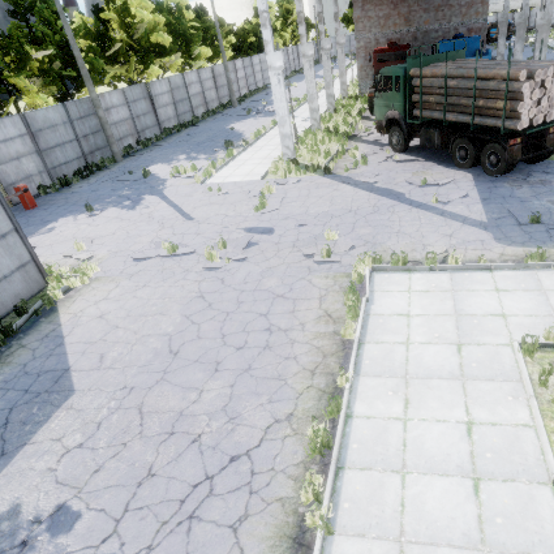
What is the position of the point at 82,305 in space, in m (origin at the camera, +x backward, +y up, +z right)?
(-12.22, -0.85, -5.25)

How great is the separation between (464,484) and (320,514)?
6.81ft

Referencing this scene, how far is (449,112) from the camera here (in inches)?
652

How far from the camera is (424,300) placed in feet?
30.8

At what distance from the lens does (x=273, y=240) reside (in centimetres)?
1390

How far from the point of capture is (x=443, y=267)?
1033 centimetres

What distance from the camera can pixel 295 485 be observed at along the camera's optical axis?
19.4 ft

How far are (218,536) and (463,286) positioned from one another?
7448mm

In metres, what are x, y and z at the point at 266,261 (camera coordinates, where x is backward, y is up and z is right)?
(-12.63, 0.42, -0.24)

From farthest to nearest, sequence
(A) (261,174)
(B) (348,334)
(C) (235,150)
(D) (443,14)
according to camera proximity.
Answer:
1. (D) (443,14)
2. (C) (235,150)
3. (A) (261,174)
4. (B) (348,334)

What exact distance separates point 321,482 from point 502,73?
569 inches

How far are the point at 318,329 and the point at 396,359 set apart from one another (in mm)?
2000

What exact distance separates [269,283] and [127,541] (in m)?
6.91

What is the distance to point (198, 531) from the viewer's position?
18.5 ft

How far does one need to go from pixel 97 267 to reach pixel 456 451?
39.5 feet

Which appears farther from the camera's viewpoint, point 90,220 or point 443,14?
point 443,14

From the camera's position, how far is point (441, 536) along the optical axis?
4814 millimetres

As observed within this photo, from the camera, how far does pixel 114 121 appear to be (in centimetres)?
3018

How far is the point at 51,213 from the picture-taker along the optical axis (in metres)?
20.9

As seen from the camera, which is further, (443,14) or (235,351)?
(443,14)

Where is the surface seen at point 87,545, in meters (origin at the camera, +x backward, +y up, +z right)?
(-5.83, -3.73, -2.58)

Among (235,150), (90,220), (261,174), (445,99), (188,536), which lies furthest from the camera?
(235,150)
